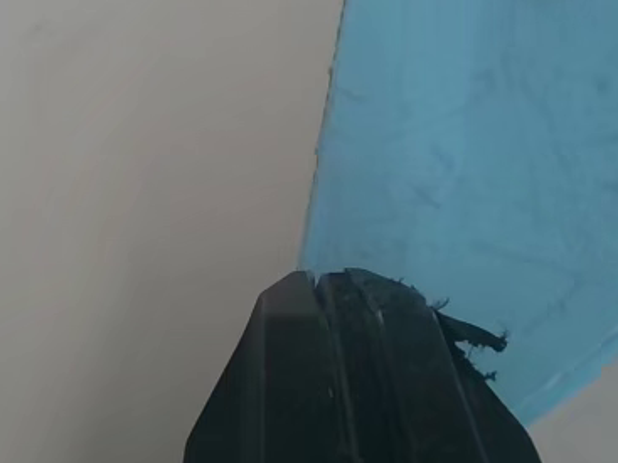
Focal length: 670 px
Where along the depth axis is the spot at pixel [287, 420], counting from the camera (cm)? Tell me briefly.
Approximately 6.0 cm.

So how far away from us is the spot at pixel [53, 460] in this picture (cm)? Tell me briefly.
9.2 cm, roughly.

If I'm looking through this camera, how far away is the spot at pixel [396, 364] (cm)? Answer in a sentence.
The depth is 6.6 cm.

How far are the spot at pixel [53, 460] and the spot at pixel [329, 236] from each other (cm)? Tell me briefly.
Around 5.2 cm, point to point.

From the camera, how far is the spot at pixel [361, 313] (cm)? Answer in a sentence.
That's 7.1 cm.

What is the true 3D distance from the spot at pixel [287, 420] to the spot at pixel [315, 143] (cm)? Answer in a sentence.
My estimate is 6.1 cm.

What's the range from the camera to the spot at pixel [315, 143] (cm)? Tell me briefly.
11.2 cm from the camera.

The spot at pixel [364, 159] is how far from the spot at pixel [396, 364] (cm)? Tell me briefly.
About 5.0 cm apart.

